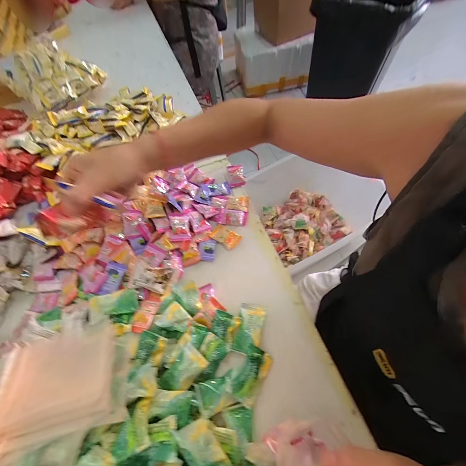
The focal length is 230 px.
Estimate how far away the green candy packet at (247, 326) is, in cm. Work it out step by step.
Edge pixels: (256, 307), (246, 354)
Actual size ≈ 7.3 cm
Size in pixels = sqrt((256 - 246)^2 + (354 - 307)^2) = 48 px
Depth = focal length * actual size / size in pixels = 230 * 7.3 / 48 = 35.0 cm
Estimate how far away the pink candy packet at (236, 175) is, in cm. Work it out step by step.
Edge pixels: (236, 165), (236, 188)
Actual size ≈ 4.9 cm
Size in pixels = 188 - 165 = 23 px
Depth = focal length * actual size / size in pixels = 230 * 4.9 / 23 = 49.0 cm
